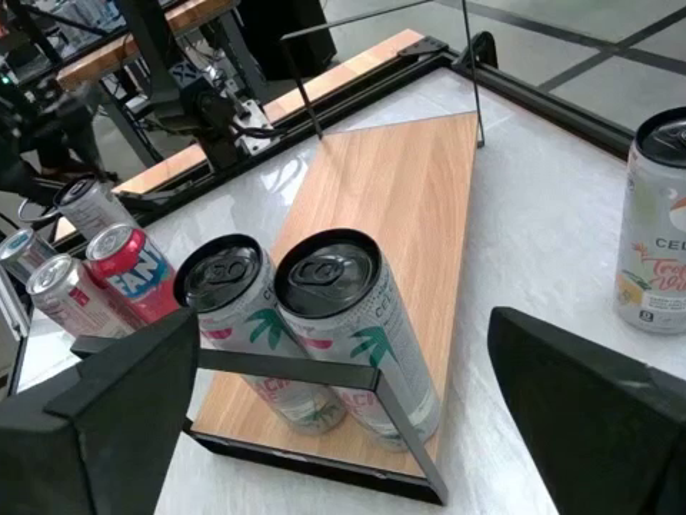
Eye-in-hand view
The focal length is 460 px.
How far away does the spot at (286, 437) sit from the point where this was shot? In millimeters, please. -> 338 millimeters
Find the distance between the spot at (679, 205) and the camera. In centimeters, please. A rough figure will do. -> 27 centimeters
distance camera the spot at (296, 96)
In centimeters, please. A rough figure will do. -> 85 centimeters
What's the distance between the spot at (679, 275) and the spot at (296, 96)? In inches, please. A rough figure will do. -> 27 inches
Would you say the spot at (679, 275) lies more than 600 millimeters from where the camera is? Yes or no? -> no
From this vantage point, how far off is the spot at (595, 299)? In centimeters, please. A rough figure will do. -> 39 centimeters
